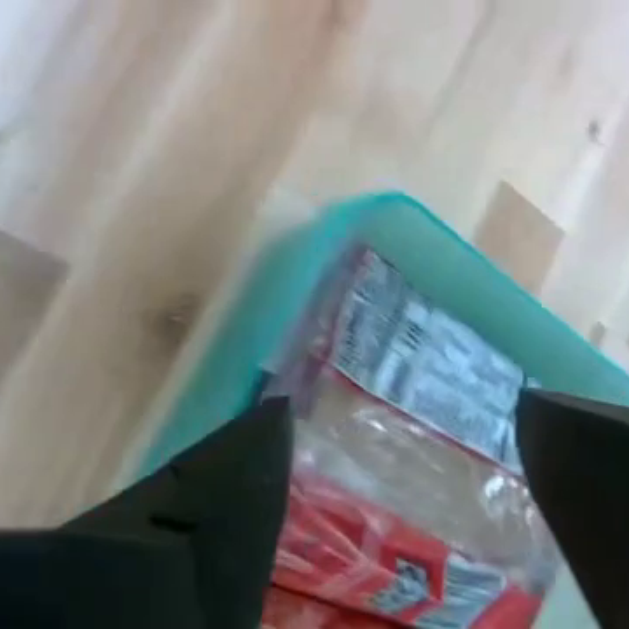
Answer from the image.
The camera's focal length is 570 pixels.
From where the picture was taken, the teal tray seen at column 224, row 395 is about 20.7 cm away.
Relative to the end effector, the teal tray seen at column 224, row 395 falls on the left.
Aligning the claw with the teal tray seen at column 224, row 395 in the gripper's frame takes 5.7 cm left and 4.1 cm down.
